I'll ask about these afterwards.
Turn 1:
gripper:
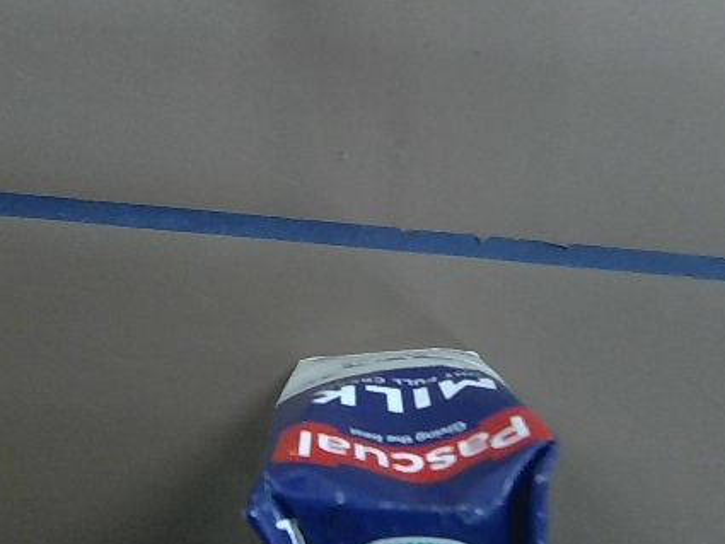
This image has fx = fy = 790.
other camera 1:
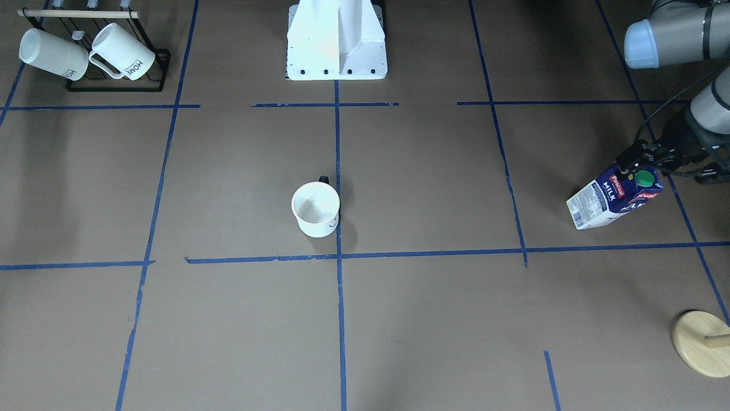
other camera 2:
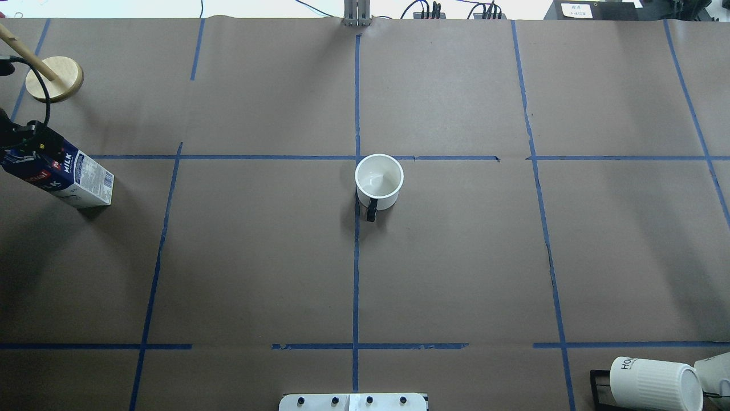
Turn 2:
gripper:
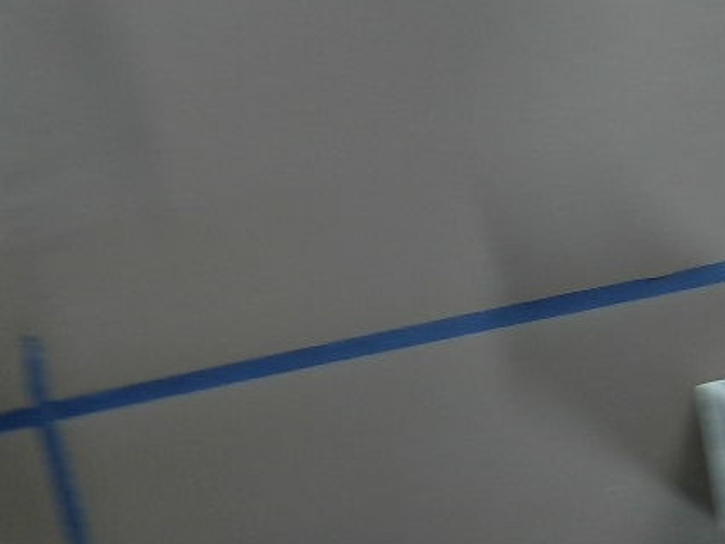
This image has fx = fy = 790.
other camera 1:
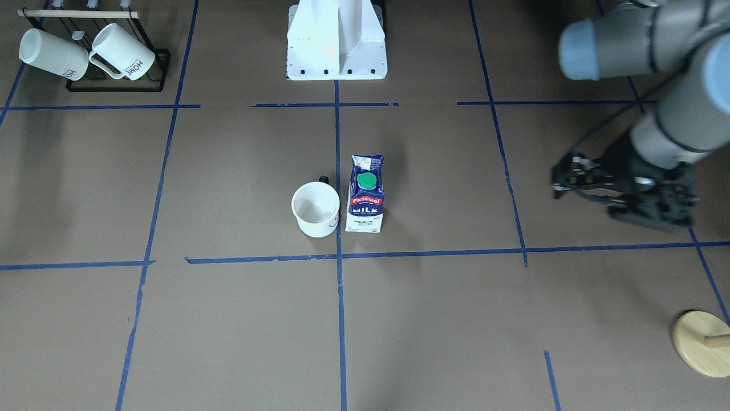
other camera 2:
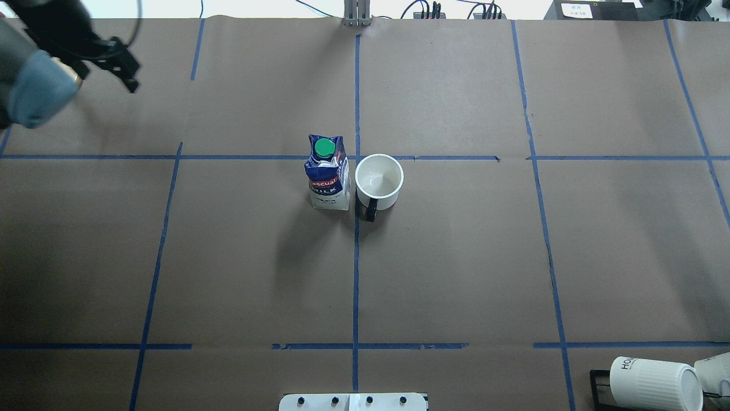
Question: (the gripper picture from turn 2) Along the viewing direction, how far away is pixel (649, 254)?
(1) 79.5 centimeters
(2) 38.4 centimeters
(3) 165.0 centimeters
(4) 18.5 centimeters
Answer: 2

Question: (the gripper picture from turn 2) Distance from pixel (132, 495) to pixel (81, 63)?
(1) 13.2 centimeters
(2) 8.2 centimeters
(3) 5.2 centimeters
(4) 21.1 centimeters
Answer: 4

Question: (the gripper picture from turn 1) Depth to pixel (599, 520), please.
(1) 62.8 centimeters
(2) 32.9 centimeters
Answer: 2

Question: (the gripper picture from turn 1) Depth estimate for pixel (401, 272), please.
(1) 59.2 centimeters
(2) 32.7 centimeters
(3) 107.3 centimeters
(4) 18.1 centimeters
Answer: 2

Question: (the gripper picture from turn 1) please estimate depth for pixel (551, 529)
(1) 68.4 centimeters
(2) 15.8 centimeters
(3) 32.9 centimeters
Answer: 3

